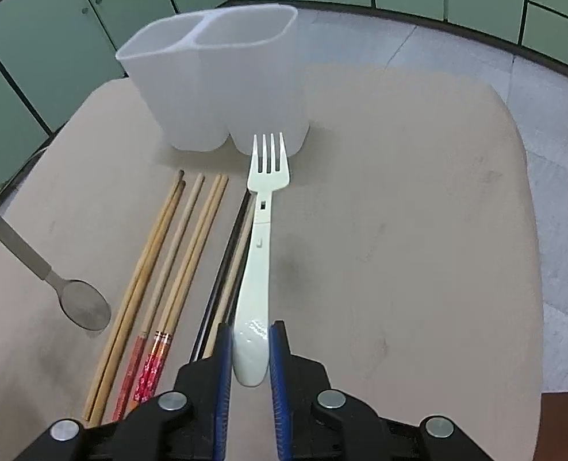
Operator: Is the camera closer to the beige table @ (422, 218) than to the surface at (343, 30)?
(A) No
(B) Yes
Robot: B
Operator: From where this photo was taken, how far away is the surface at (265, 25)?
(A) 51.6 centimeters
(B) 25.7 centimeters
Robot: B
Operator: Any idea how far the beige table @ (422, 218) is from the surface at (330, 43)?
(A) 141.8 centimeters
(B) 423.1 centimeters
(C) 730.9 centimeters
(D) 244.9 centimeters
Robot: A
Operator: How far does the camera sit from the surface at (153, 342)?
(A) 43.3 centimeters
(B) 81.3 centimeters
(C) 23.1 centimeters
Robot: C
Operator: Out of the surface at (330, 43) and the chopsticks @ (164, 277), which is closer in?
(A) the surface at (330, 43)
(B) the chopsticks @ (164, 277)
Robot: B
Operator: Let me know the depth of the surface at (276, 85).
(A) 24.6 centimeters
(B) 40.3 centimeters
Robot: A
